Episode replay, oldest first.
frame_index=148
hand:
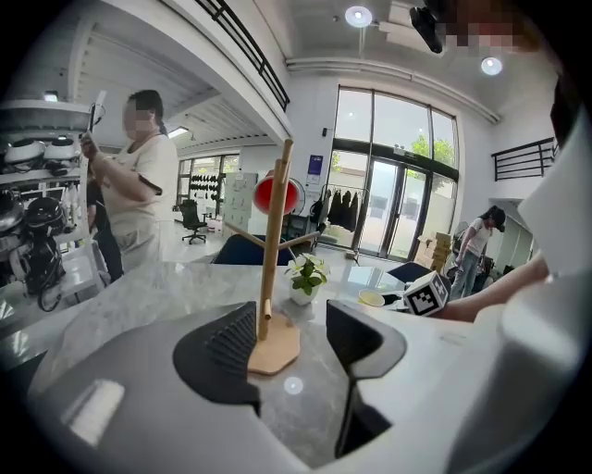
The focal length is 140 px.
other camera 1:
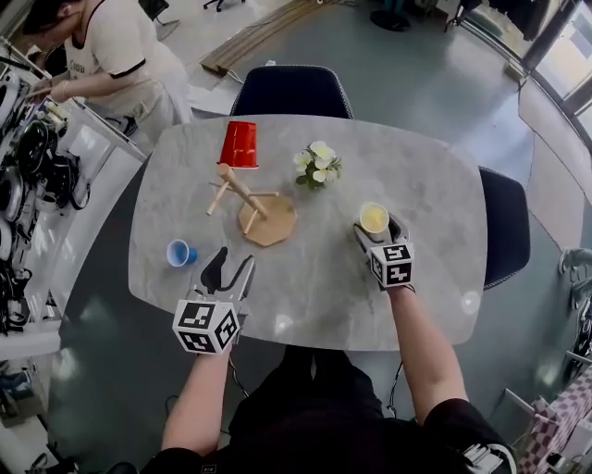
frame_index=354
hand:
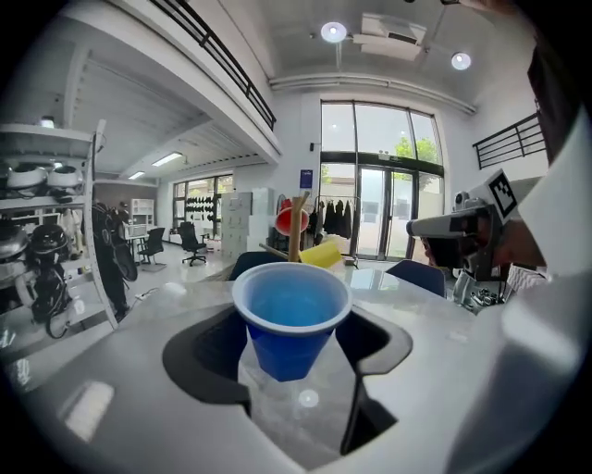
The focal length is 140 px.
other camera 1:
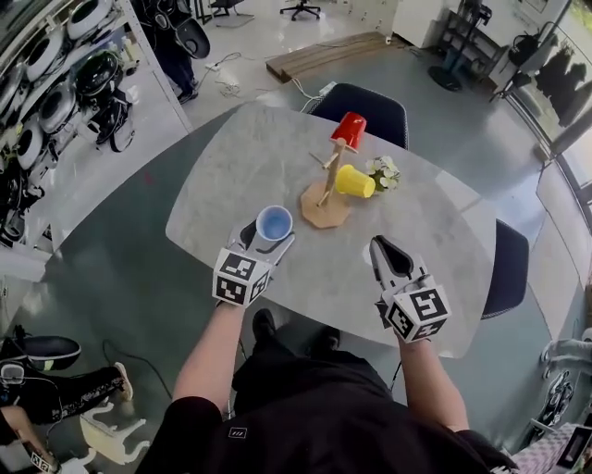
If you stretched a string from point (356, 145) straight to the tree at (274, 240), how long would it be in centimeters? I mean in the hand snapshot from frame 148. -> Looks like 388 cm.
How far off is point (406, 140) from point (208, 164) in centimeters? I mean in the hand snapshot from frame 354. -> Roughly 601 cm.
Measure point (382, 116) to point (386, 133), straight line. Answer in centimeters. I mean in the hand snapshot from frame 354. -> My estimate is 60 cm.
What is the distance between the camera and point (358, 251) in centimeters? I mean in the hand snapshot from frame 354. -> Estimated at 350 cm.
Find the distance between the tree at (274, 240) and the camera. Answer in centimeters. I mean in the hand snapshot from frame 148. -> The camera is 19 cm from the tree at (274, 240).
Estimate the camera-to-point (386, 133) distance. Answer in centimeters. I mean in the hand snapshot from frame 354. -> Around 291 cm.
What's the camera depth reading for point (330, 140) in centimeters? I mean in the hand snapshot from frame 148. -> Its depth is about 288 cm.
